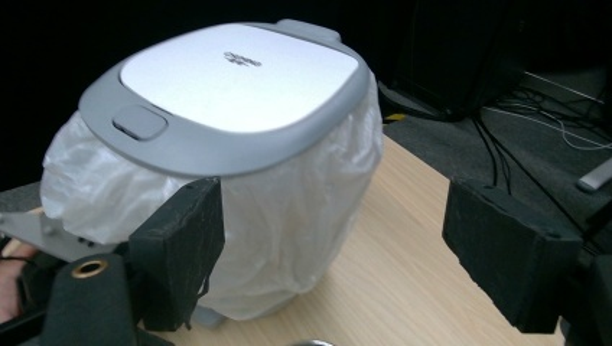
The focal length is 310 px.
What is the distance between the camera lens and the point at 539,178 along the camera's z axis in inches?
57.56

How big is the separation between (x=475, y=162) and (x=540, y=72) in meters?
0.946

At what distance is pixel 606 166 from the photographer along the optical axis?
1448mm

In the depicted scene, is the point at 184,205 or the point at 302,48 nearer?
the point at 184,205

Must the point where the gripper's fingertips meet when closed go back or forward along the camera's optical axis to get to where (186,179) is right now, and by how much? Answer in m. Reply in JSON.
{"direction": "forward", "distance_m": 0.065}

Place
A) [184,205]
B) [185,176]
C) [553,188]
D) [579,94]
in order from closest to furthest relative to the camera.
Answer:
[184,205]
[185,176]
[553,188]
[579,94]

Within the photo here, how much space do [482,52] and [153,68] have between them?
5.215 ft

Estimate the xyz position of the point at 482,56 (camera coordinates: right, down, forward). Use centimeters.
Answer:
(82.3, -53.8, 144.6)

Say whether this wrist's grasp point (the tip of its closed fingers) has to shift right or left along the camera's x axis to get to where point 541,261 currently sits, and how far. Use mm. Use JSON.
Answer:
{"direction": "right", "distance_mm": 40}

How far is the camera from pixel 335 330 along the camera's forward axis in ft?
1.137

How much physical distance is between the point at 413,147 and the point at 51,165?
1.564m

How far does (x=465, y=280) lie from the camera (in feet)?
1.294

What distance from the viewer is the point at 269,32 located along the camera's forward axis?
0.993 ft

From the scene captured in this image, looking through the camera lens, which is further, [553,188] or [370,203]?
[553,188]

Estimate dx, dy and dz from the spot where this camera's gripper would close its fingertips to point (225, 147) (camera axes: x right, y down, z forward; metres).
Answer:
(-0.055, -0.021, 0.071)

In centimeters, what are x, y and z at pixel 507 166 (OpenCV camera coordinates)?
(97.9, -3.0, 151.2)

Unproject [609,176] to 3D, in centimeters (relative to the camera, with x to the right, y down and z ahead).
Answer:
(136.3, 1.8, 139.7)

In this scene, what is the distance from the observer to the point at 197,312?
34.5cm

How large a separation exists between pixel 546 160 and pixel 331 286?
65.36 inches

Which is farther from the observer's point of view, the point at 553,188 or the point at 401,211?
the point at 553,188

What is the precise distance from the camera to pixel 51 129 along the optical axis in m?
0.963

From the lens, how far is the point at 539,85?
196.3 centimetres

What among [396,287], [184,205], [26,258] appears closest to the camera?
[184,205]

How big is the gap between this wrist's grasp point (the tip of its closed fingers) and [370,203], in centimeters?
38.1

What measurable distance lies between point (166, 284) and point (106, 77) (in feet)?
0.753

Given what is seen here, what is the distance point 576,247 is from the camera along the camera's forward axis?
0.204 ft

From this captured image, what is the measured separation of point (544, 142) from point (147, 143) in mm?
2022
